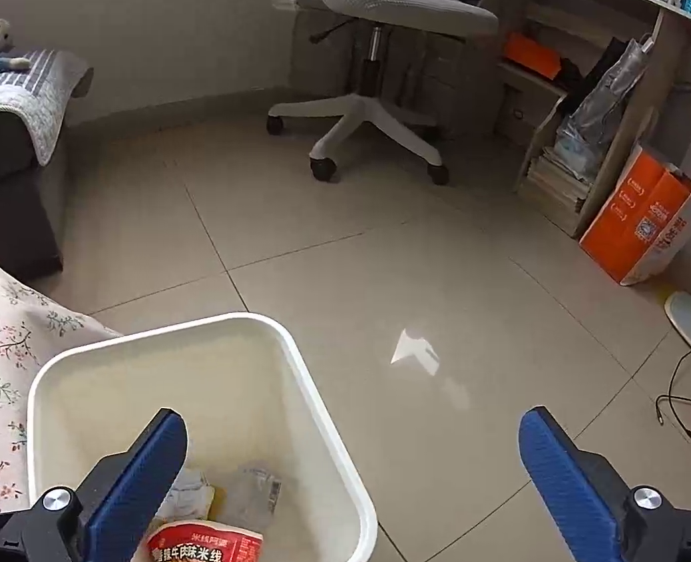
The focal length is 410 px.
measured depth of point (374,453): 52.4 centimetres.
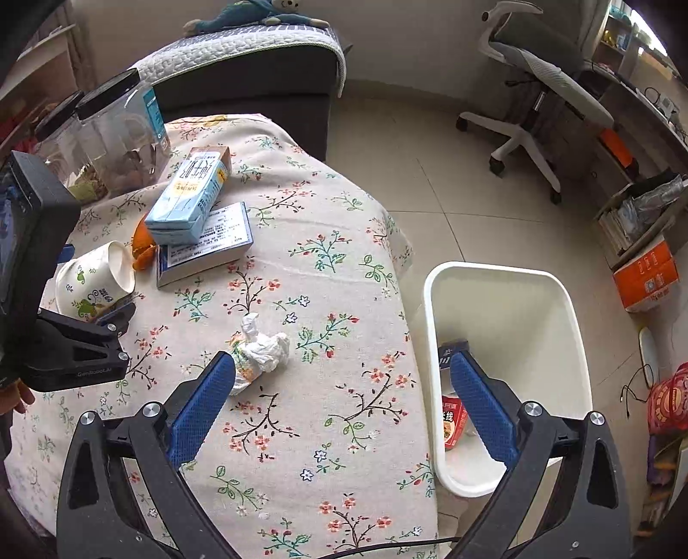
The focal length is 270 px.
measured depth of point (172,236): 19.5 centimetres.
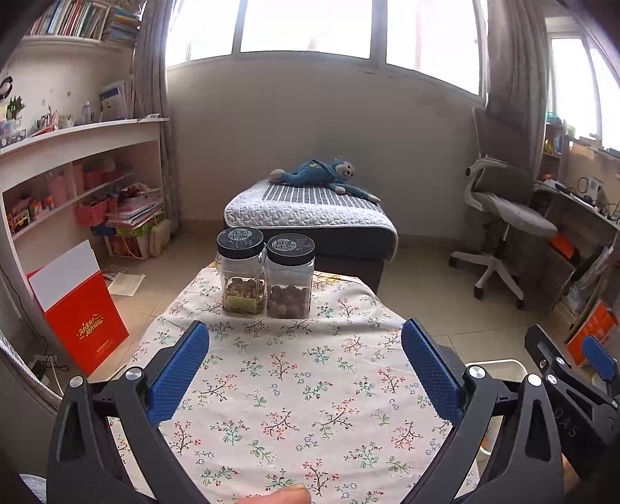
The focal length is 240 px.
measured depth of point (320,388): 35.7 centimetres.
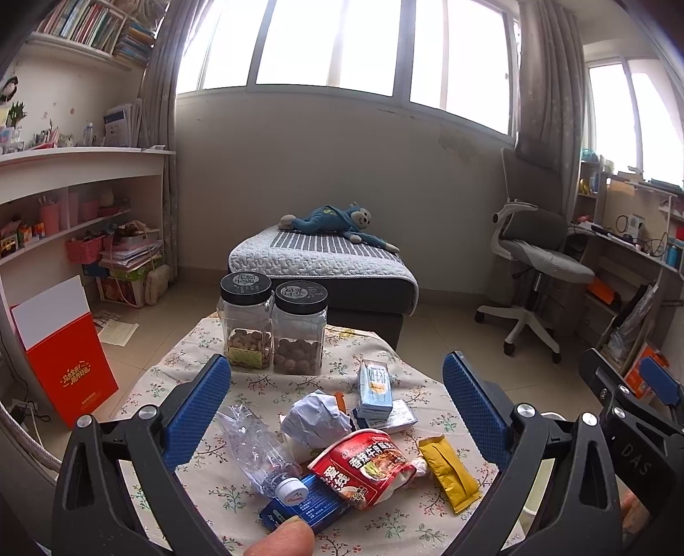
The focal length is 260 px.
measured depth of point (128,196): 104.6 centimetres.
